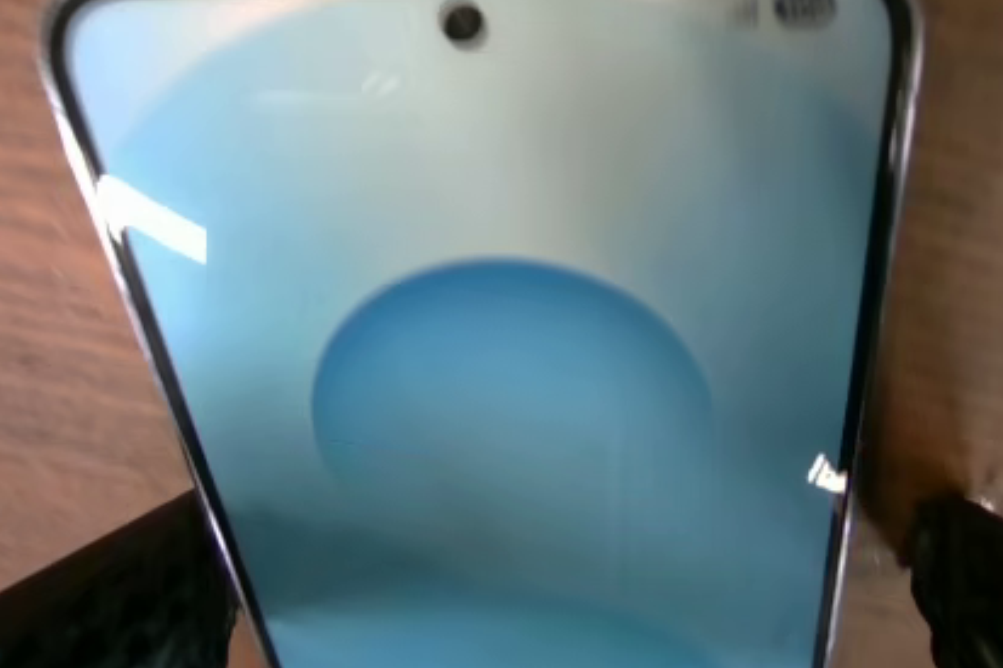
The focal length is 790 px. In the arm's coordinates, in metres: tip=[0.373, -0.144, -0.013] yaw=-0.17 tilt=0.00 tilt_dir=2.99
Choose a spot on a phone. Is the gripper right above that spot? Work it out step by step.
Phone: at (489, 178)
Going straight down, the gripper lands at: (589, 536)
Offset right in the image ~ -0.008 m
Offset up in the image ~ 0.049 m
Image right, in the arm's axes = (cos(yaw), sin(yaw)) = (cos(-0.17), sin(-0.17)) = (0.986, -0.169)
Image up, in the arm's axes = (-sin(yaw), cos(yaw)) = (0.169, 0.986)
Move = offset right * image right + offset up * image up = -0.008 * (0.986, -0.169) + 0.049 * (0.169, 0.986) = (0.000, 0.050) m
Target = tip + move = (0.373, -0.144) + (0.000, 0.050) = (0.373, -0.094) m
Length of the move = sqrt(0.000**2 + 0.050**2) = 0.050 m
Lined up (within 0.02 m)? 0.050 >= 0.02, so no
